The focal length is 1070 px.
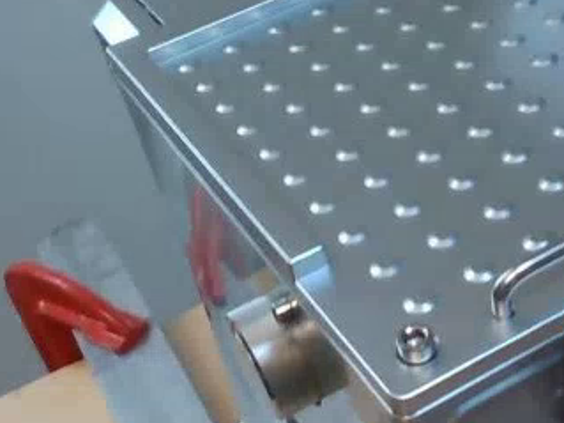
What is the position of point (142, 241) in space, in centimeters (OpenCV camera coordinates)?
(-16.3, 3.6, 127.8)

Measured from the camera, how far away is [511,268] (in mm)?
253

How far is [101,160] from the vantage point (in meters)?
1.21

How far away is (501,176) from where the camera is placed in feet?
0.94

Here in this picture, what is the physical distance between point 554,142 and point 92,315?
46.2 centimetres

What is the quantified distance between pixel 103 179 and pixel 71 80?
12.2 centimetres

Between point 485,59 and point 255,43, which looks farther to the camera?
point 255,43

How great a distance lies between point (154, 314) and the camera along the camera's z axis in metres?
0.72

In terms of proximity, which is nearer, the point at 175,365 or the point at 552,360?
the point at 552,360

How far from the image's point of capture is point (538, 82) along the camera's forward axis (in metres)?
0.32

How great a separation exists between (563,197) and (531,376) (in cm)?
5.3

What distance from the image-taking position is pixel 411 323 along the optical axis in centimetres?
25.3

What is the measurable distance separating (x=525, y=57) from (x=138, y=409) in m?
0.39

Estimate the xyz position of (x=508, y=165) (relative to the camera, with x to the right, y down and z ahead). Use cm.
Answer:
(6.2, -1.3, 29.1)

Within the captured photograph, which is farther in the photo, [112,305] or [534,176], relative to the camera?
[112,305]

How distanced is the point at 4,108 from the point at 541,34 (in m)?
0.88

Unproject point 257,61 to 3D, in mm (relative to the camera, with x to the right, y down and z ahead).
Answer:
(-8, -50, 362)

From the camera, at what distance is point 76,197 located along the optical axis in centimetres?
121.9

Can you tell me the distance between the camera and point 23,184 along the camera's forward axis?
1185 mm

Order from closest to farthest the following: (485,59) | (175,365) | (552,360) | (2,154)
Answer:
(552,360) < (485,59) < (175,365) < (2,154)

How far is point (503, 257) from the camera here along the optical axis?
263mm

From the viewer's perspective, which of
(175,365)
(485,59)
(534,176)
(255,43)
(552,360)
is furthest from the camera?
(175,365)

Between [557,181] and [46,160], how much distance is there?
0.96m
